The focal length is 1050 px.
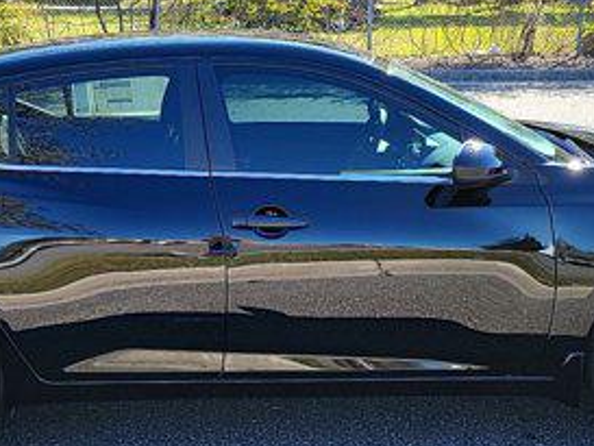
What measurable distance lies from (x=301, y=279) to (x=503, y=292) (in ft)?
2.37

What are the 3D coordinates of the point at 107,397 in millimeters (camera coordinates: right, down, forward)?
(-687, 631, 3801)

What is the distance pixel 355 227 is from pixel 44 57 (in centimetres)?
130

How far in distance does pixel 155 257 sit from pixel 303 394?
75 cm

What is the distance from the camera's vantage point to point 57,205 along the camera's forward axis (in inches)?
143

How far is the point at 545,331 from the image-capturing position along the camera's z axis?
380 cm

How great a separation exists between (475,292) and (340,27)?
1252 cm

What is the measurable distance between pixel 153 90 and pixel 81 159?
14.2 inches

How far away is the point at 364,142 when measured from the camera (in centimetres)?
389

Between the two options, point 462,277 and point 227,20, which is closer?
point 462,277

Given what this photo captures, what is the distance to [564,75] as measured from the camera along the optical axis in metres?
14.8

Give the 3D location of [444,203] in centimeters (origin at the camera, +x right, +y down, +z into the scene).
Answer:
(52, -7, 372)

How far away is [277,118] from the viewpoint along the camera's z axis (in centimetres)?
390

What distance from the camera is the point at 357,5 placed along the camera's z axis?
15.8 meters

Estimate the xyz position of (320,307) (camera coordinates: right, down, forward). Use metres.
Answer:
(0.08, 0.30, 3.72)

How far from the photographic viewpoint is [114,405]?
13.9ft

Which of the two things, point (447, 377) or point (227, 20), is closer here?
point (447, 377)

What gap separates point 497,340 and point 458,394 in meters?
0.25

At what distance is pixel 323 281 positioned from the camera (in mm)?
3695

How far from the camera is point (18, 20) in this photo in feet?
49.6
